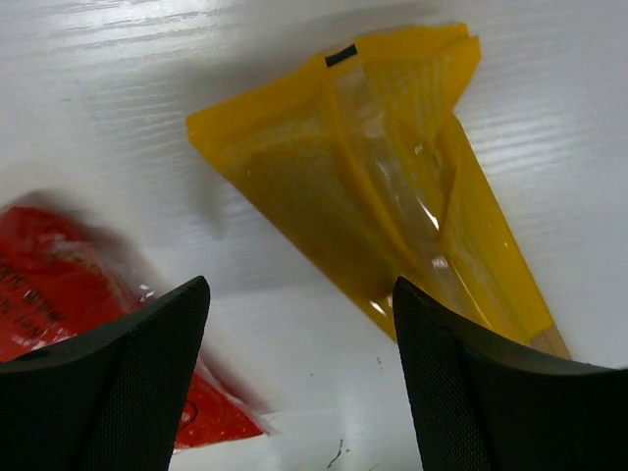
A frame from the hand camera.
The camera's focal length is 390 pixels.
Operator: The red bag at <59, 285> is less than 30 centimeters from camera, true? (Y/N)
Robot: Y.
Operator: Next: pixel <249, 366> or pixel <3, 271>, which is closer to the camera?
Robot: Pixel <3, 271>.
Operator: Estimate, in the real 3D scene, the distance from pixel <306, 364> to the red bag at <59, 285>.
Robot: ~13.0 centimeters.
Operator: Report the point-to-point distance between pixel <607, 135> and pixel <3, 271>.
Robot: ~22.6 centimeters.
Operator: how far away is pixel <181, 443> from the camera in this shot
Robot: ~19.8 centimeters.
